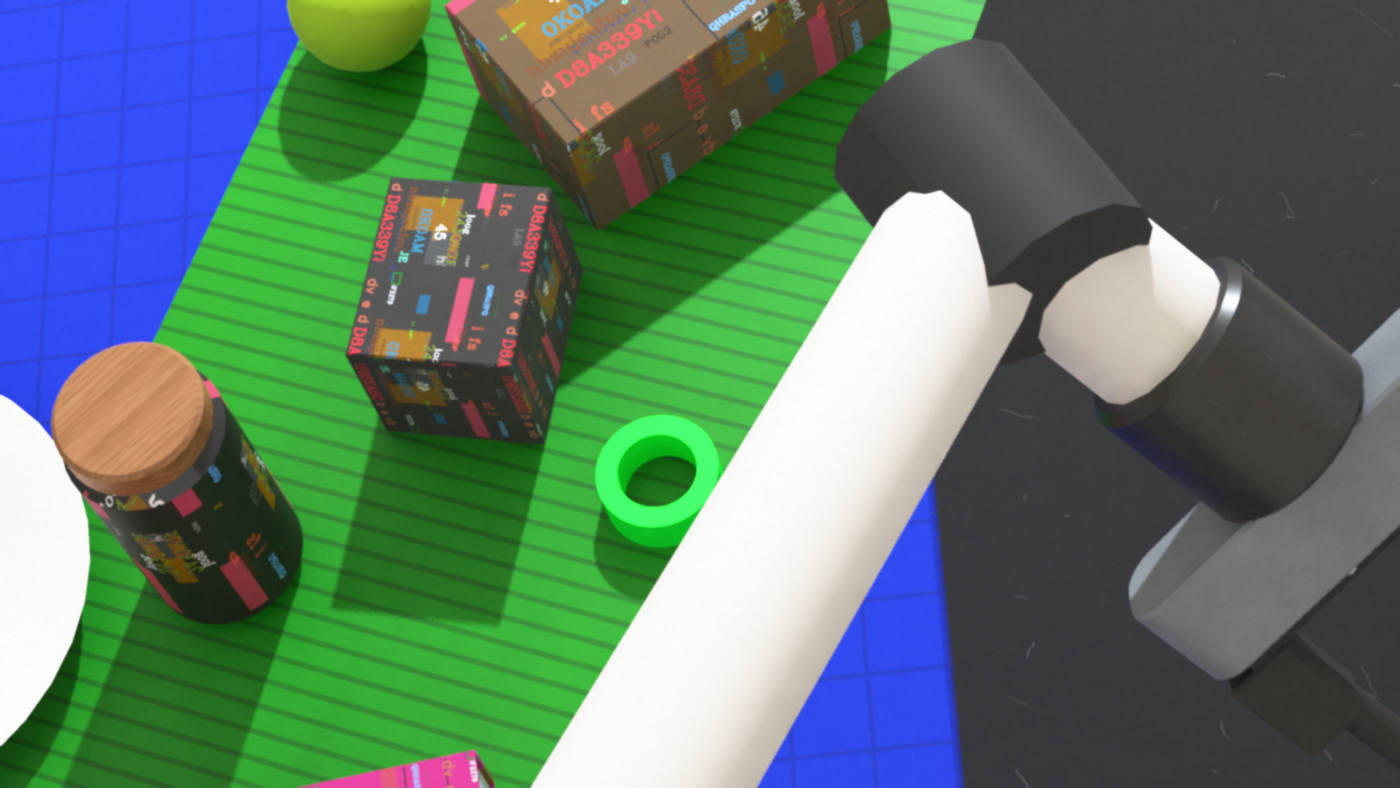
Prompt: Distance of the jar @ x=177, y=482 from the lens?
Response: 1091 mm

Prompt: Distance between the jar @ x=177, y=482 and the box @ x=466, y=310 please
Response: 139 mm

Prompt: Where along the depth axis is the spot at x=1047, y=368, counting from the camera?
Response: 2158 mm

